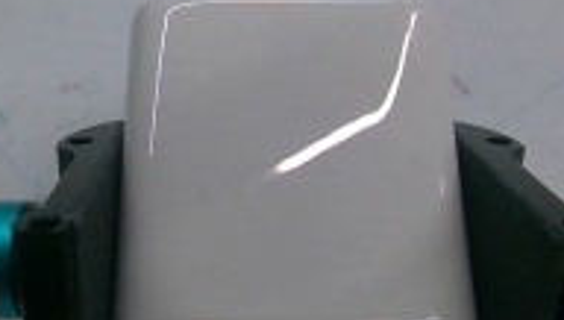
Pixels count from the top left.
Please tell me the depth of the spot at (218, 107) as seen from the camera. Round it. approximately 9 cm
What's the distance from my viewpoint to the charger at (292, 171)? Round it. approximately 8 cm
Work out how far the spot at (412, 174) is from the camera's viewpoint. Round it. approximately 8 cm
